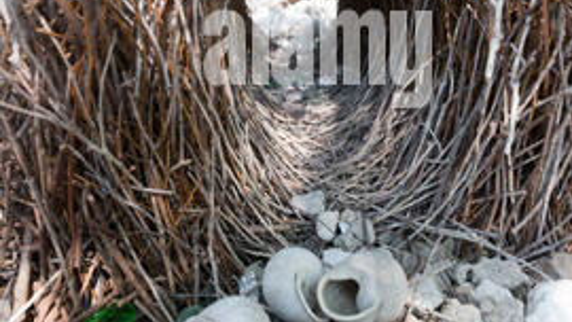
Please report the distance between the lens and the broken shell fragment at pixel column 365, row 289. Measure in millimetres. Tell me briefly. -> It's roughly 372mm from the lens.
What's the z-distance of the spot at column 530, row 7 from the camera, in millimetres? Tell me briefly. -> The spot at column 530, row 7 sits about 394mm away.
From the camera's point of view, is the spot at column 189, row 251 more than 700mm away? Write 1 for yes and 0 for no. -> 0
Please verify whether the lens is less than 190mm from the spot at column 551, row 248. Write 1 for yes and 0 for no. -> 0
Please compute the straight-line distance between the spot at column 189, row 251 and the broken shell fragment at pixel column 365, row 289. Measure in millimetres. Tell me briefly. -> 92mm or so.
